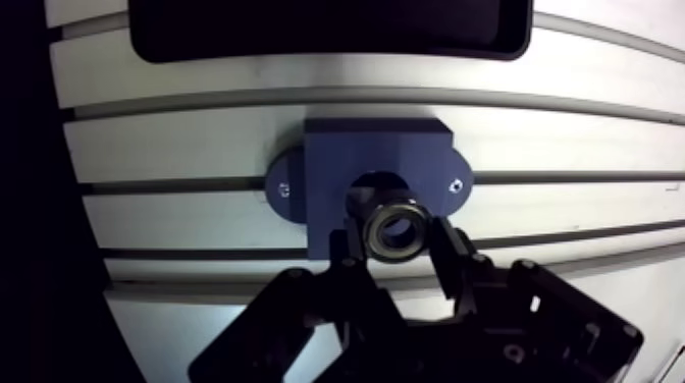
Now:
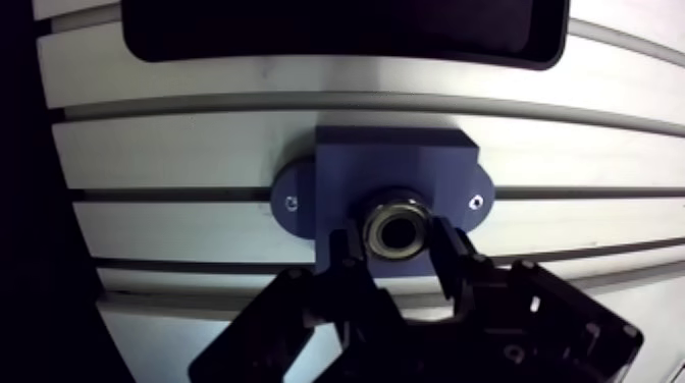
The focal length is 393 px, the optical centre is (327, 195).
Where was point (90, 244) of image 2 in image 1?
[98, 237]
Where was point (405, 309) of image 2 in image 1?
[396, 296]
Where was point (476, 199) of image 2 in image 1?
[456, 183]
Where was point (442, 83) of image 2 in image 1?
[419, 76]
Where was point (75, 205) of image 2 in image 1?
[85, 198]
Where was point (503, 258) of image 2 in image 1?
[485, 241]
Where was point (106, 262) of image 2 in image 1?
[113, 253]
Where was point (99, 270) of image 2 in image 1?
[106, 261]
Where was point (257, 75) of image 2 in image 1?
[251, 74]
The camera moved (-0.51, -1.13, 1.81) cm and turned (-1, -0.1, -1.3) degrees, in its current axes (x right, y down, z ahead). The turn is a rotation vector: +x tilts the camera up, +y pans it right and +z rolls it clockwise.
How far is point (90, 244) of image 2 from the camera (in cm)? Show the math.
Same point in image 1: (98, 237)
Lens distortion: too large to triangulate
Estimated depth ≈ 21.5 cm
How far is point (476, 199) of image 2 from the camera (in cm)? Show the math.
Same point in image 1: (456, 183)
Lens distortion: too large to triangulate
Estimated depth ≈ 20.1 cm
